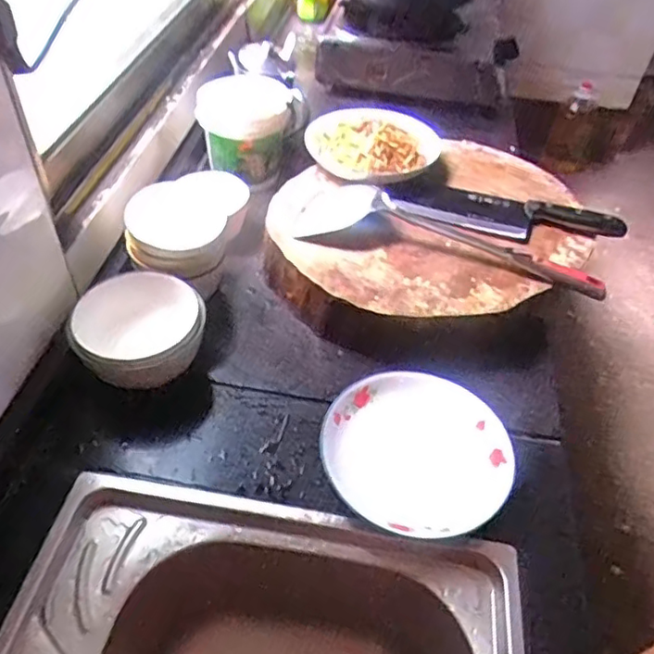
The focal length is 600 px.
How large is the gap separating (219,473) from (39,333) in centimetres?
22.8

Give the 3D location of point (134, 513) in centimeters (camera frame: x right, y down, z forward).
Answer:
(-18.0, 17.4, 56.1)

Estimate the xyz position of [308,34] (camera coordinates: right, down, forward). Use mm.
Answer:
(-37, -605, 1244)

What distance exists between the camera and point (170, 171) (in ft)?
3.167

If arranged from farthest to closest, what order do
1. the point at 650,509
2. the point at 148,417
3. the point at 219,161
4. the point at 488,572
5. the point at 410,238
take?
the point at 650,509 → the point at 219,161 → the point at 410,238 → the point at 148,417 → the point at 488,572

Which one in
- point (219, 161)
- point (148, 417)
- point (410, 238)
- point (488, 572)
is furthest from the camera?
point (219, 161)

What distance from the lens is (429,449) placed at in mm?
618

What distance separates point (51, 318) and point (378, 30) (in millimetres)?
731

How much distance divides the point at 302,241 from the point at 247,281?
0.319 ft

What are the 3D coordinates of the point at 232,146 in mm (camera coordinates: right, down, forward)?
(-134, -258, 859)

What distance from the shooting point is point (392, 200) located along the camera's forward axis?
74.7 cm

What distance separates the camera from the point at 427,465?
60.8 cm

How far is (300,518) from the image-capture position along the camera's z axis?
1.852 feet

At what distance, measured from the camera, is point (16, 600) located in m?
0.503

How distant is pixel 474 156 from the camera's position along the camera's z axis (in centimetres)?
89.9

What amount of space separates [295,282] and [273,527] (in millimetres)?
286

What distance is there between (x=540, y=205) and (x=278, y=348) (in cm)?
39.6

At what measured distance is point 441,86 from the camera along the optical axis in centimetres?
109.1

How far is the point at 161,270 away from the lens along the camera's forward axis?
0.678 metres

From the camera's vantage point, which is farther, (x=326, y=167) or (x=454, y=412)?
(x=326, y=167)

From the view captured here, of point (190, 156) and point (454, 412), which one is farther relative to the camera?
point (190, 156)

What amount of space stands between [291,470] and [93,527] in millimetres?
190
